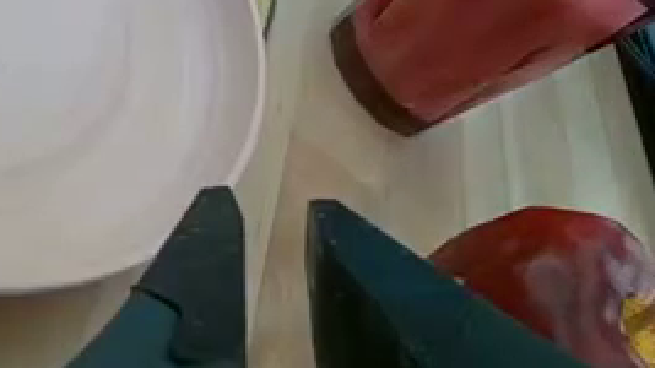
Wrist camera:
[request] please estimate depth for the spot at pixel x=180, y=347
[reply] 7 centimetres
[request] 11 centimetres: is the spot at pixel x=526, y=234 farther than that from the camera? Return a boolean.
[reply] True
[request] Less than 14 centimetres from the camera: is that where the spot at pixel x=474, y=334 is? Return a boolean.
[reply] True
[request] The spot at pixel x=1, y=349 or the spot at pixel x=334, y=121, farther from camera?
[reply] The spot at pixel x=334, y=121
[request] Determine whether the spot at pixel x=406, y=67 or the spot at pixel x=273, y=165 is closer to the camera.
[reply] The spot at pixel x=273, y=165
